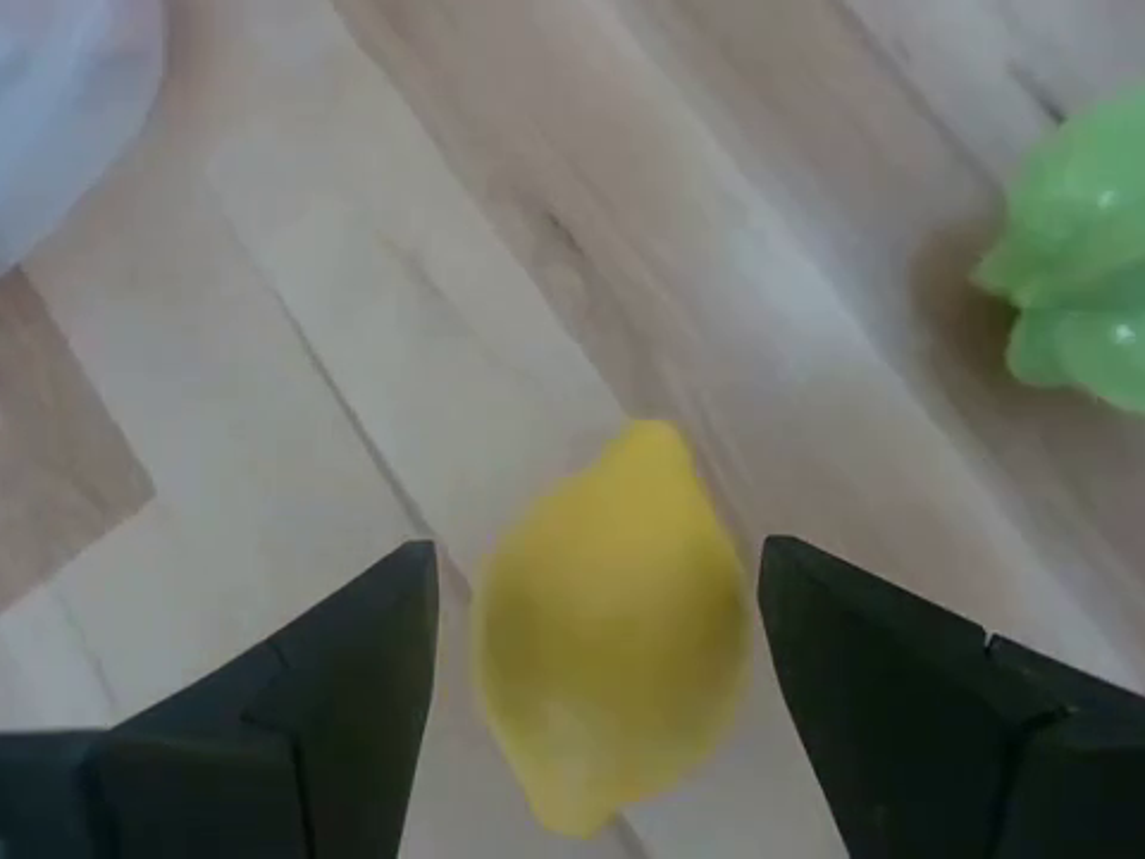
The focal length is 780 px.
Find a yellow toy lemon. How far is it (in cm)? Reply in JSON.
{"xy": [611, 626], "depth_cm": 11.2}
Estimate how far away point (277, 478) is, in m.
0.15
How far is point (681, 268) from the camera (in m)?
0.15
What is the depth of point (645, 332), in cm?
14.7
